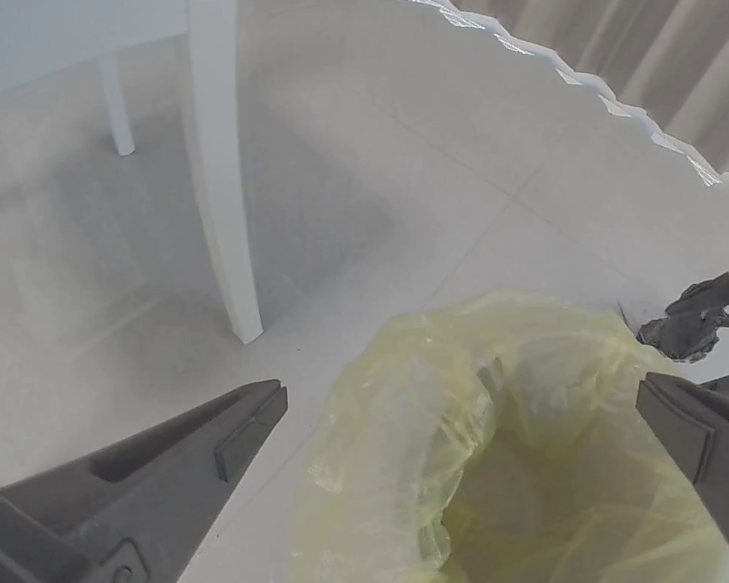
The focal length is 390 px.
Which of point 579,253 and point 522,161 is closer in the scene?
point 579,253

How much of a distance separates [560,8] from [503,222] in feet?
2.96

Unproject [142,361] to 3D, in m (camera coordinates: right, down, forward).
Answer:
(-0.252, 0.087, 0.432)

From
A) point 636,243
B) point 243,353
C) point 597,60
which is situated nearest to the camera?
point 243,353

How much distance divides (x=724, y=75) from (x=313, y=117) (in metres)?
1.13

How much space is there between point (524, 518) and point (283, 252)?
43.2cm

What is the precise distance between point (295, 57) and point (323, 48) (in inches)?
3.32

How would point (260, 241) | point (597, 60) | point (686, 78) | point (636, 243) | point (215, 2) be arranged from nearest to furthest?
point (215, 2) → point (260, 241) → point (636, 243) → point (686, 78) → point (597, 60)

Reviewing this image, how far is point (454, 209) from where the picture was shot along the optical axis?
2.018ft

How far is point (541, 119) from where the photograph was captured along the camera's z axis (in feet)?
2.67

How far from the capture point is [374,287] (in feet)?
1.72

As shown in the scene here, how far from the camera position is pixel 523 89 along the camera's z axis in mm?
887

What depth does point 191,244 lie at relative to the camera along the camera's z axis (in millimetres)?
512

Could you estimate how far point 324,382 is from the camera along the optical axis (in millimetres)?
456

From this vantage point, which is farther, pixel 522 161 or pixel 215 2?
pixel 522 161

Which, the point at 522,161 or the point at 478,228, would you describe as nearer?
the point at 478,228

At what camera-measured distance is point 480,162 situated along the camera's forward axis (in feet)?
2.26

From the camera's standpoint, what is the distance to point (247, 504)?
1.242 feet

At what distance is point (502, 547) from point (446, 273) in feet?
1.15

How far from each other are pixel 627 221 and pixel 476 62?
61.3cm

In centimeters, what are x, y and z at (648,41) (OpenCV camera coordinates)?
(80.4, -69.3, 75.2)

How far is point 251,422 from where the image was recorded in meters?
0.10

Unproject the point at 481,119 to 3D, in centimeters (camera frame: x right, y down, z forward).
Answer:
(25.4, -37.6, 76.8)
